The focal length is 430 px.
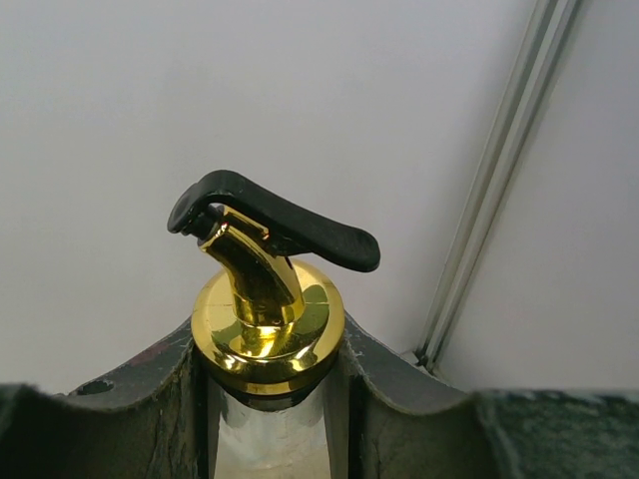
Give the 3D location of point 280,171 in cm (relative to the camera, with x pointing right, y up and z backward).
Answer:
(-3.8, 6.4, -40.2)

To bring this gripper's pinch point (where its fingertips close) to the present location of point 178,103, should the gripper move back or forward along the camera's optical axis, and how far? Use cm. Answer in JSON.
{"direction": "forward", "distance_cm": 17.6}

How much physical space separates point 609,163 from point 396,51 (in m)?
0.228

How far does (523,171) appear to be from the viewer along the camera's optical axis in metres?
0.504

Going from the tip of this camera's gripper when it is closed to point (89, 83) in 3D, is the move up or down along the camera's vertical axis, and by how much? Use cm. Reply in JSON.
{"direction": "up", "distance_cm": 13.0}

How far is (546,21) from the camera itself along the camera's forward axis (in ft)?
1.415

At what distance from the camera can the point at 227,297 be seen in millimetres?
102

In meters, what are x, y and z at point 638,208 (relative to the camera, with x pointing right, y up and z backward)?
(0.287, 0.028, -0.411)

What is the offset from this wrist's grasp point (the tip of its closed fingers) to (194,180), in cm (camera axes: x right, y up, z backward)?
(-9.2, 7.3, -21.8)

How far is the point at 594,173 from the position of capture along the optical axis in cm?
43.9

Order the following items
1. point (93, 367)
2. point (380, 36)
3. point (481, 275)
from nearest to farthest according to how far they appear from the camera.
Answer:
point (380, 36)
point (93, 367)
point (481, 275)

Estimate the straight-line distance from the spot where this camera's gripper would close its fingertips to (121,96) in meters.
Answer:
0.236

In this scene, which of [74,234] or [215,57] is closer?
[215,57]

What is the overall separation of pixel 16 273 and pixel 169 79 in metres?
0.205

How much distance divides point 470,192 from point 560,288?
14.9cm

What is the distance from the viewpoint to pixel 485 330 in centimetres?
60.8

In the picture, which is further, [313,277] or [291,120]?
[291,120]

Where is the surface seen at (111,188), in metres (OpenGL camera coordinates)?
(-0.168, 0.042, -0.335)

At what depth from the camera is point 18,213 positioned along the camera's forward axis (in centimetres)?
31.1

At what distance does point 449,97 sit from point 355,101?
0.112 meters

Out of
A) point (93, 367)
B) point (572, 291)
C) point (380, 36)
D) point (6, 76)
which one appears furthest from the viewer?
point (572, 291)

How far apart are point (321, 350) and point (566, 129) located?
455 mm

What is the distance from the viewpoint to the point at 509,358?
57.7 centimetres

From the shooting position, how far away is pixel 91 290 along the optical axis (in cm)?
37.9

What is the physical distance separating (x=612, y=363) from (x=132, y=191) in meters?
0.495

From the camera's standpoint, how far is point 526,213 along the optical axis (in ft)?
1.680

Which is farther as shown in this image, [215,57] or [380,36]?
[380,36]
